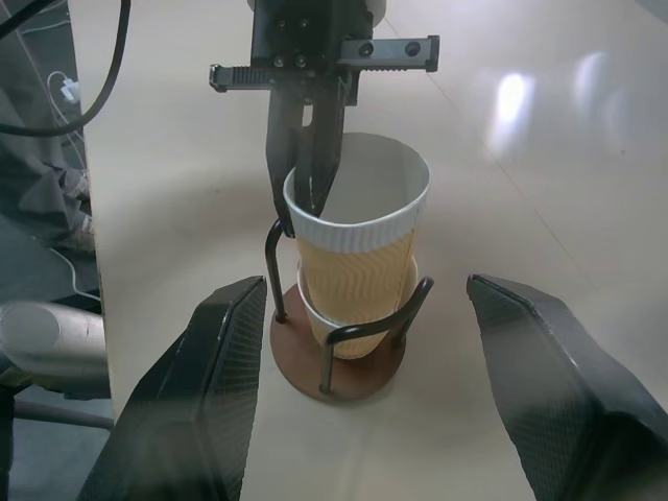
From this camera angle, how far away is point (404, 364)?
0.31 meters

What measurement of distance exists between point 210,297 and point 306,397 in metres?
0.23

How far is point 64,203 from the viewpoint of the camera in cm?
120.6

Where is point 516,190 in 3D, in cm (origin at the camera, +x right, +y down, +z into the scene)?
(18.8, -6.1, 41.2)

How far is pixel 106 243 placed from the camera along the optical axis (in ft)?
1.17

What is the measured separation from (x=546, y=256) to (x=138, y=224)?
0.37 m

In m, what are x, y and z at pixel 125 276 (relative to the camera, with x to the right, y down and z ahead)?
(-0.169, 0.021, 0.341)

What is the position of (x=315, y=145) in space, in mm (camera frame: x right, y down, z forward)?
(-6, -48, 187)

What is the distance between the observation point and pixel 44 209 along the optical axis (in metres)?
1.15

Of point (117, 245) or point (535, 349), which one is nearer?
point (535, 349)

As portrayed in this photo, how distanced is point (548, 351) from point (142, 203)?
38.0 centimetres

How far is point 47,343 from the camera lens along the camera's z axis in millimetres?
441

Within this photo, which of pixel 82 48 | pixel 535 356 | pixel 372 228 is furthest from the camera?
pixel 82 48

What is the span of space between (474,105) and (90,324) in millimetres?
523

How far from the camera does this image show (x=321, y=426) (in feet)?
0.94

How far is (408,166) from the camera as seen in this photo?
194 millimetres

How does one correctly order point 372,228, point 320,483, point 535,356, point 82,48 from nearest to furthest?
point 535,356
point 372,228
point 320,483
point 82,48

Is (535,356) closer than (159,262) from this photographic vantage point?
Yes

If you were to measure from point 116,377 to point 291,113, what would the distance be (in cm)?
23.4

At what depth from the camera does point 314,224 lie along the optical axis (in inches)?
6.78

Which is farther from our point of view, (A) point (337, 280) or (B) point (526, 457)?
(A) point (337, 280)

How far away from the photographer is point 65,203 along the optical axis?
122.1cm

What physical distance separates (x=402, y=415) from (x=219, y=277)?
179 mm
